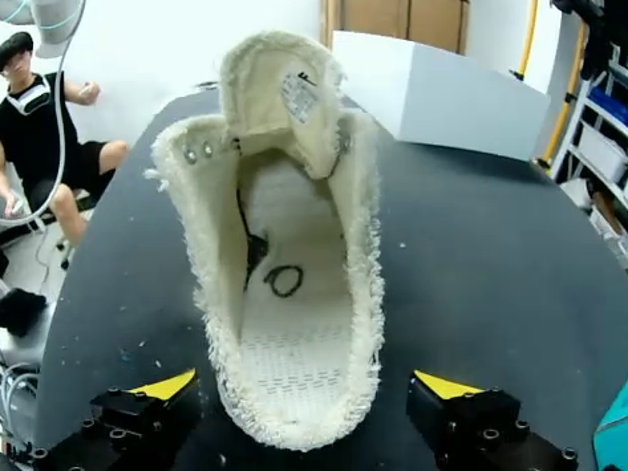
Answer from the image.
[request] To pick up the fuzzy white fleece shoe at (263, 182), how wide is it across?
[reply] about 0.076 m
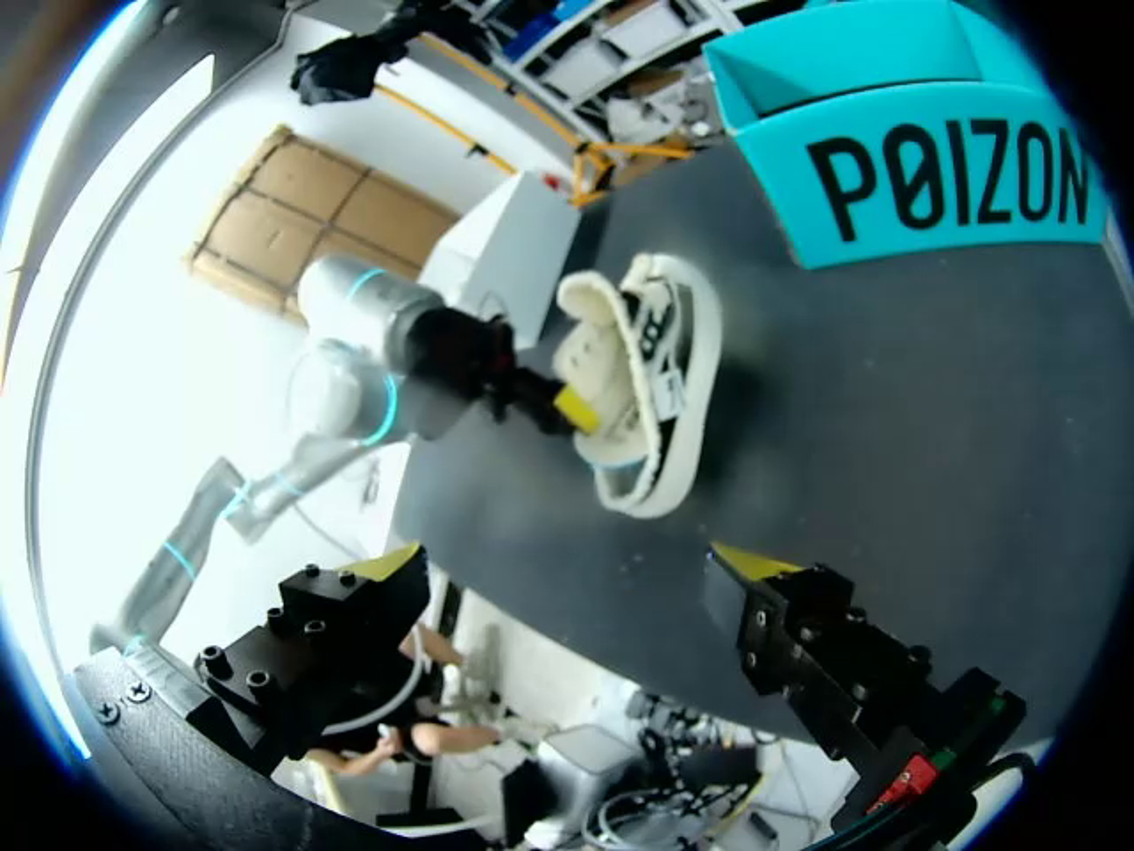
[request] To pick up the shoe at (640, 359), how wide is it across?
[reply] about 0.119 m
